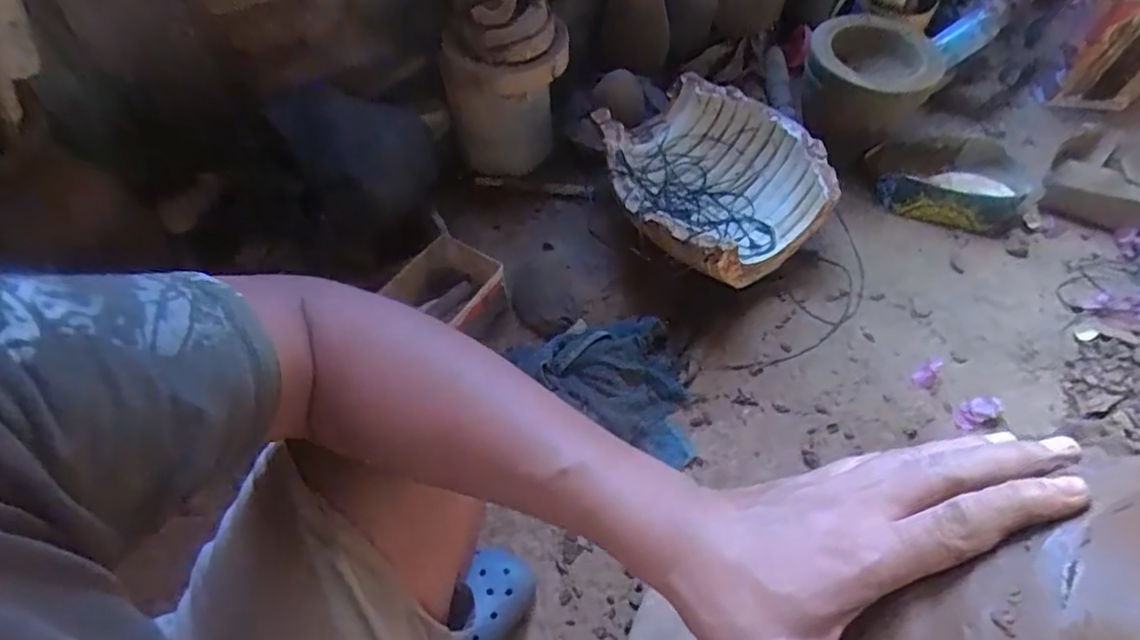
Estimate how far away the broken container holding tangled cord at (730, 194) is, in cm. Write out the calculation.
Edge pixels: (600, 109), (792, 255)
Actual span ≈ 39.1 cm
Span in the image = √((792 − 600)² + (255 − 109)²) = 241 px
Focal length ≈ 630 px
Depth = focal length × actual span / span in the image = 630 × 39.1 / 241 = 102.2 cm
